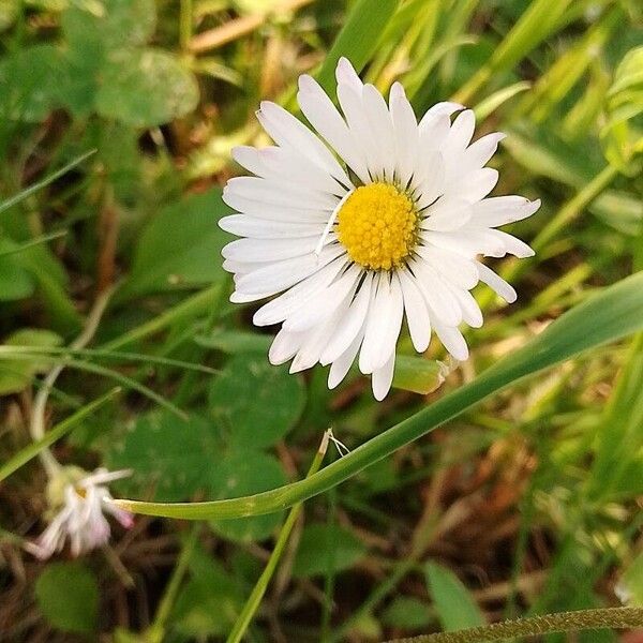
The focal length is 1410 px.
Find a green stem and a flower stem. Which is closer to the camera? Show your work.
Green stem: pixel (539, 627), depth ≈ 10.5 cm
Flower stem: pixel (53, 377), depth ≈ 13.6 cm
Comparison: 10.5 < 13.6
Answer: green stem
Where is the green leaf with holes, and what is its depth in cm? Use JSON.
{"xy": [166, 455], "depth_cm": 13.5}
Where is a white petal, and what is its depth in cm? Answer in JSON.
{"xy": [280, 193], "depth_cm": 11.5}
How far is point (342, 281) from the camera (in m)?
0.116
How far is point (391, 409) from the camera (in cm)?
15.5
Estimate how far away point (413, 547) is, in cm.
15.5
